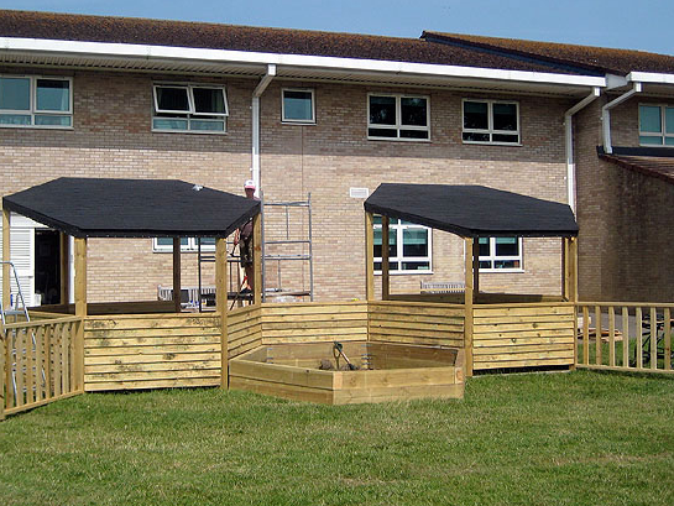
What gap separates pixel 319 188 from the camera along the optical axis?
19464 mm

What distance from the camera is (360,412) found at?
30.1 ft

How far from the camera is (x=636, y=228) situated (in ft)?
65.3

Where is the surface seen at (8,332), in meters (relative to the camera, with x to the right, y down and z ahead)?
(-3.41, 0.82, 9.00)

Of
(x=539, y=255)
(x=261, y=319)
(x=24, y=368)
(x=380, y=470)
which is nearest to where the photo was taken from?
(x=380, y=470)

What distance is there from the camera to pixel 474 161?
68.1 ft

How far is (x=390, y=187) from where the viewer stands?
14.6 metres

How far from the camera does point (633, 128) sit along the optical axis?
2145cm

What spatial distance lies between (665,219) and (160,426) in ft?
46.5

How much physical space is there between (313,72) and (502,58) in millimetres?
5980

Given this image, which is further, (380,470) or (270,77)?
(270,77)

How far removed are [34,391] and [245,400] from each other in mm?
2565

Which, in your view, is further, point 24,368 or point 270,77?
point 270,77

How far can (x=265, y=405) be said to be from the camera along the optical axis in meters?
9.65

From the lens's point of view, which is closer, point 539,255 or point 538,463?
point 538,463

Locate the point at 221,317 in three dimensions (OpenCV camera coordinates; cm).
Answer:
(-144, 81, 1087)

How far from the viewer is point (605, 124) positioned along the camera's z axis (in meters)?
20.8

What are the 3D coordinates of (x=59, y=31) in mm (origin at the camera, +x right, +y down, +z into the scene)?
(-6071, -4852, 19037)

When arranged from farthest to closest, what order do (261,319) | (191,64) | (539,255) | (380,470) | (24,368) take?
(539,255) > (191,64) > (261,319) > (24,368) > (380,470)

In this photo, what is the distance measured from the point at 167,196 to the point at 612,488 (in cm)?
787

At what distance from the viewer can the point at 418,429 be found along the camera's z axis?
27.4 feet

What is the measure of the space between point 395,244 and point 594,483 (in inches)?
550

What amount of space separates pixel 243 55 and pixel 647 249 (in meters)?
10.1
